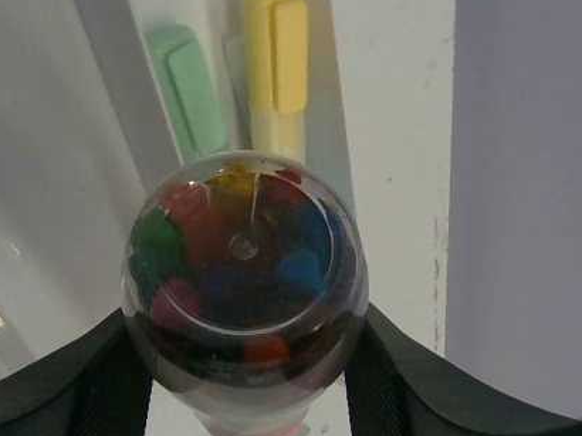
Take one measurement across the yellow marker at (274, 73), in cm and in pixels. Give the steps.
True size ~ 2.2 cm
Opposite edges: (249, 73), (307, 73)
Size in the image = 307 - 249 = 58 px
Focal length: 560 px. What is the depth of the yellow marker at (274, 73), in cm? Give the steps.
Depth = focal length * true size / size in the image = 560 * 2.2 / 58 = 21.2 cm
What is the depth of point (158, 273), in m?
0.104
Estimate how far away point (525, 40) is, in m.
0.347
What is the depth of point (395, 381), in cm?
8.8
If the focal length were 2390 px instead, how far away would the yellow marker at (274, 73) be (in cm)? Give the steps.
Depth = focal length * true size / size in the image = 2390 * 2.2 / 58 = 90.7 cm
